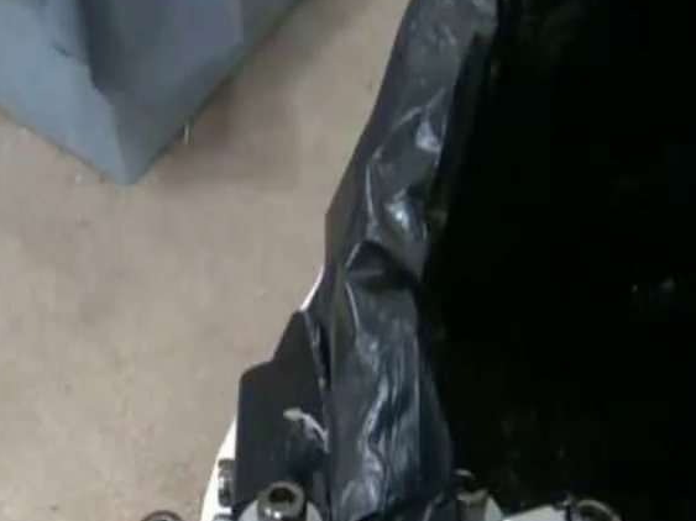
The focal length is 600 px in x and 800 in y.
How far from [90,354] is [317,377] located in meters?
0.45

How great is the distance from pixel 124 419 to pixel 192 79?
0.22m

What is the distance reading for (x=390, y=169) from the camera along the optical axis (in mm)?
119

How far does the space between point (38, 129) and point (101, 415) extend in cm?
29.7

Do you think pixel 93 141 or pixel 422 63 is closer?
pixel 422 63

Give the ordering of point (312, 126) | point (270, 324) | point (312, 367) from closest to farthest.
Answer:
point (312, 367), point (270, 324), point (312, 126)

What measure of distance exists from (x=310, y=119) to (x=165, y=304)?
0.23 metres

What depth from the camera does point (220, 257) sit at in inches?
22.43

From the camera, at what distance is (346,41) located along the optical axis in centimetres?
74.5

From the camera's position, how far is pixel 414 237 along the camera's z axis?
0.11m

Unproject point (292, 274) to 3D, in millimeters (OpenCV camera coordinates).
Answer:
(-52, 11, 560)

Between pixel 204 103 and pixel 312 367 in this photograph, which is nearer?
pixel 312 367

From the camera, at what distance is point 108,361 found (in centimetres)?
50.5

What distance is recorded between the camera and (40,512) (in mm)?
428

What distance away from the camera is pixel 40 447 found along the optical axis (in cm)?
45.8

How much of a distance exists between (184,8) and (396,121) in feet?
1.31

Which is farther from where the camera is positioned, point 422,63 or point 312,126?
point 312,126

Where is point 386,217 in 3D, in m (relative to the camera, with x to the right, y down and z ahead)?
(0.007, -0.006, 0.115)

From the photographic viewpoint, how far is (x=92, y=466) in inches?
17.77

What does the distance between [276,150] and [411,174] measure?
0.54m

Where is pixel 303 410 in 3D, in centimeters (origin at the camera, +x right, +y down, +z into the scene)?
(-0.9, 2.2, 11.6)

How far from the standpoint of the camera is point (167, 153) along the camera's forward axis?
64.4 cm

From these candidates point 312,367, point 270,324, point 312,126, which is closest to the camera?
point 312,367
